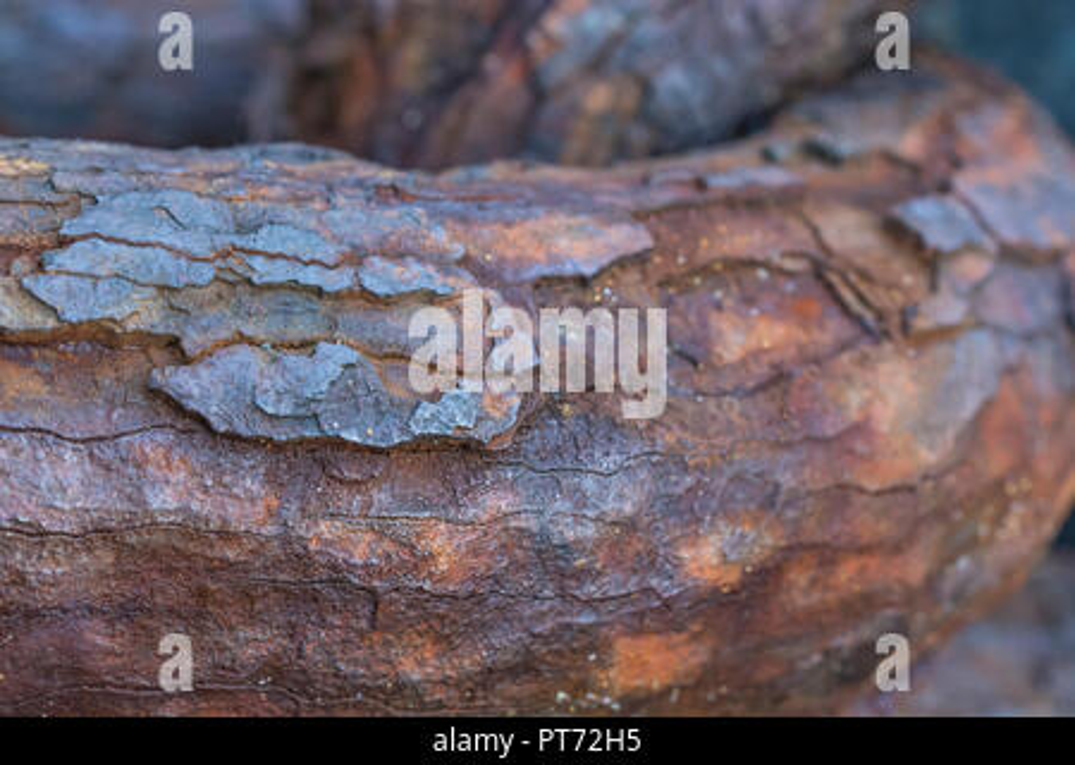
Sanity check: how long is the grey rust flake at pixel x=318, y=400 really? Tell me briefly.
I'd put the grey rust flake at pixel x=318, y=400 at 0.045 meters.
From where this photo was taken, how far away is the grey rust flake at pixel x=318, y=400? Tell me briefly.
0.213 meters from the camera.
